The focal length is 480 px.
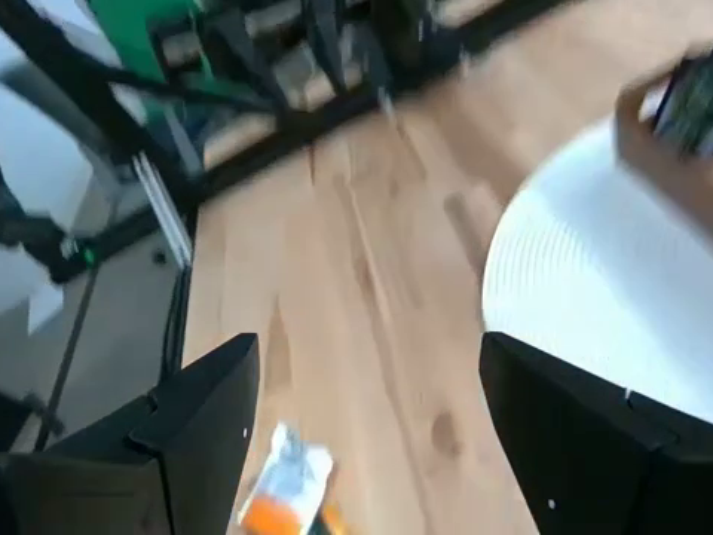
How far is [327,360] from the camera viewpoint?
426mm

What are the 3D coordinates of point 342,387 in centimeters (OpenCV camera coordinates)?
(-1.2, 10.0, 40.3)

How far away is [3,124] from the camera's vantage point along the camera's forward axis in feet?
8.373

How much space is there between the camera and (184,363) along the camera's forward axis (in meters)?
0.510

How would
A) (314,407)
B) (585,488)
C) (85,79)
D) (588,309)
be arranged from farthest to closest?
(85,79)
(314,407)
(588,309)
(585,488)

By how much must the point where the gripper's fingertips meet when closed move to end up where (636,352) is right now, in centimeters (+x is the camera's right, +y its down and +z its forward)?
(17.4, 3.6, 20.6)

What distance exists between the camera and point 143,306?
2.005ft

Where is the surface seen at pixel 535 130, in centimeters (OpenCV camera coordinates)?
(17.6, -13.6, 48.5)

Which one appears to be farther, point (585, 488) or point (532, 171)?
point (532, 171)

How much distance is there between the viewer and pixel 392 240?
48.1 cm

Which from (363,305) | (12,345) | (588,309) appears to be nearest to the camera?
(588,309)

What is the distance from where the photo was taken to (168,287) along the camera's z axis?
0.614 meters

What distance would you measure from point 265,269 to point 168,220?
0.602ft

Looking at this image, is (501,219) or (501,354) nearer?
(501,354)

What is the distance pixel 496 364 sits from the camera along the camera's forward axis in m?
0.099

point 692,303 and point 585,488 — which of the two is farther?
point 692,303

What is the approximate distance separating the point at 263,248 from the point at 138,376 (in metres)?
0.201

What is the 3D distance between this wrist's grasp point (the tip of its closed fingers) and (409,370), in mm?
284

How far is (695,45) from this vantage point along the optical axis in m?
0.455

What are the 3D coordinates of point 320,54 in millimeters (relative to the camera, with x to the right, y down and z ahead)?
(-28, -160, 360)

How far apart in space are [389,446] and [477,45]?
0.496m

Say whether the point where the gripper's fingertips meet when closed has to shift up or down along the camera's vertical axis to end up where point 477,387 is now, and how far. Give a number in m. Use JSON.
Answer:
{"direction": "down", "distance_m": 0.067}

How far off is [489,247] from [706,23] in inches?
12.03

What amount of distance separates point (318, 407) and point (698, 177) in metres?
0.315

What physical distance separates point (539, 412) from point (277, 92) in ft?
1.040

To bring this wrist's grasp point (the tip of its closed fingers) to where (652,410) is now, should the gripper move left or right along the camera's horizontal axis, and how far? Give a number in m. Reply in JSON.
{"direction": "right", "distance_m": 0.037}

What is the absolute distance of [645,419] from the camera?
0.068 m
